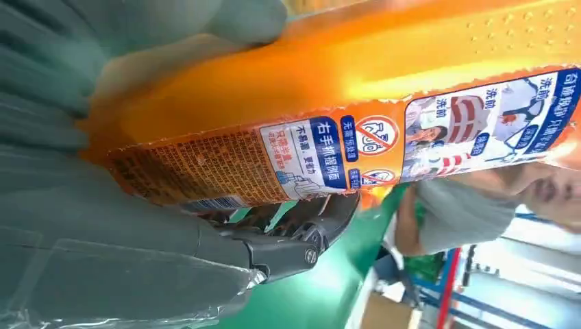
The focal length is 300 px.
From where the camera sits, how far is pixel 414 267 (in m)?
2.242

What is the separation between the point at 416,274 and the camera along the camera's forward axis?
2206 mm

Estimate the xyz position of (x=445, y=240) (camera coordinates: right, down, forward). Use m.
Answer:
(0.449, 0.213, 0.854)

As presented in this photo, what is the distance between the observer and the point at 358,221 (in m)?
0.654

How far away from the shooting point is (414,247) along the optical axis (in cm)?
91.0

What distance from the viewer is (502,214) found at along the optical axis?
2.514 feet

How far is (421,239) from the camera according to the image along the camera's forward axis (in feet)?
2.931

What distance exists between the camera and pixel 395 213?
2.901 feet

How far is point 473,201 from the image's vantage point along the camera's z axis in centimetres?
76.9

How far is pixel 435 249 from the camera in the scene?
89.4 centimetres
